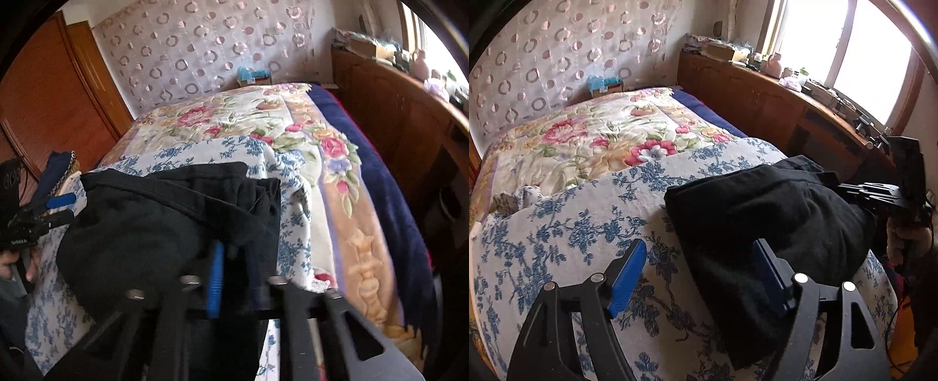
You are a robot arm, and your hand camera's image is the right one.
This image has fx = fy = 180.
From the viewpoint of this photo, the black fabric garment seen at x=765, y=214 is 144 mm away.
From the viewpoint of this photo, the surface at x=648, y=281 is 135 mm away.
From the viewpoint of this photo, the brown wooden cabinet seen at x=750, y=97 is 1190 mm away.
From the viewpoint of this photo, the surface at x=616, y=83 is 1288 mm away.
From the viewpoint of this photo, the surface at x=803, y=128 is 981 mm away.
From the viewpoint of this photo, the surface at x=657, y=351 is 98 mm away.
